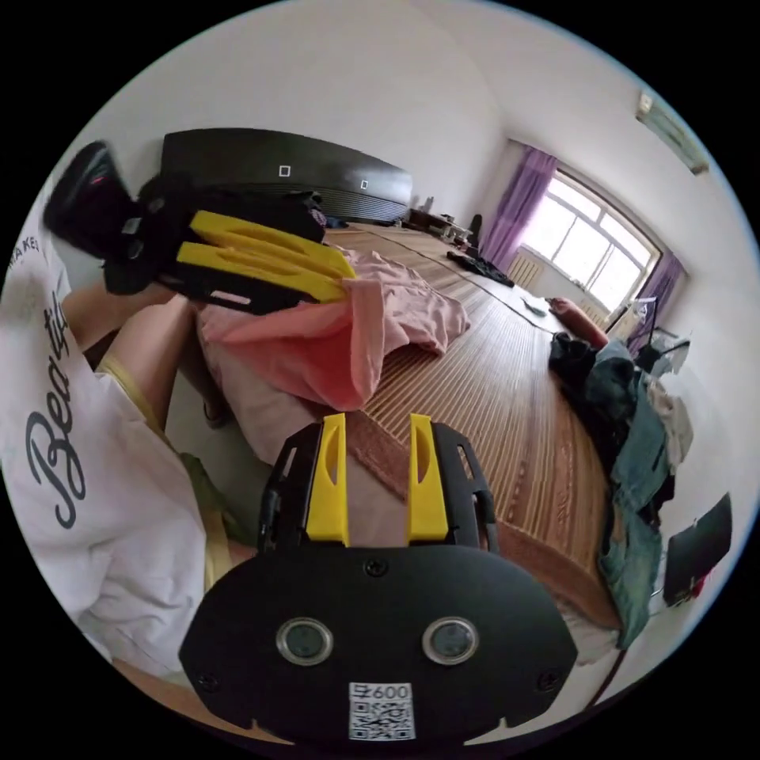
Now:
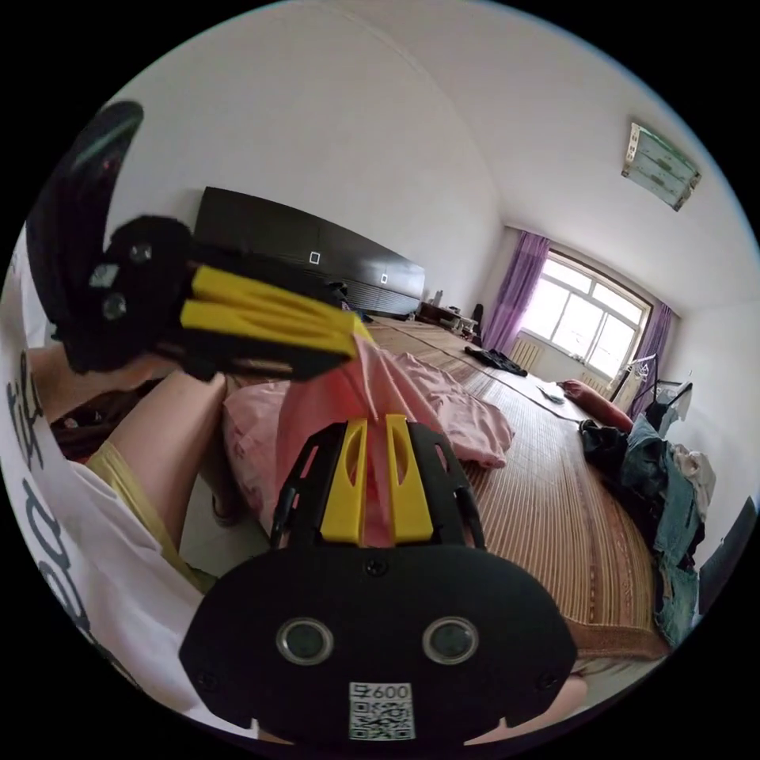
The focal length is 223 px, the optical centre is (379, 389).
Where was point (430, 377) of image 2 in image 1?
[391, 272]
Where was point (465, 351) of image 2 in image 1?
[447, 255]
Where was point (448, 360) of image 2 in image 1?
[422, 261]
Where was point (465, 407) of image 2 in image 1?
[423, 299]
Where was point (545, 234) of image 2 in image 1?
[552, 153]
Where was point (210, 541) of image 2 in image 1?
[204, 445]
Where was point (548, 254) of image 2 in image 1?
[555, 173]
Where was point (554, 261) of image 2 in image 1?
[561, 182]
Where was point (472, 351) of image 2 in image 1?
[454, 256]
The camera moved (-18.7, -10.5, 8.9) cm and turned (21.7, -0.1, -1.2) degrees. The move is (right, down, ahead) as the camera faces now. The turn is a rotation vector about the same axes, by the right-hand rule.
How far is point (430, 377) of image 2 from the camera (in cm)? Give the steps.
Match in image 1: (391, 272)
Lens distortion: too large to triangulate
Depth by eye ≈ 112.2 cm
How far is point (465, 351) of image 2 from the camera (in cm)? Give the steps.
Match in image 1: (447, 255)
Lens distortion: too large to triangulate
Depth by eye ≈ 216.1 cm
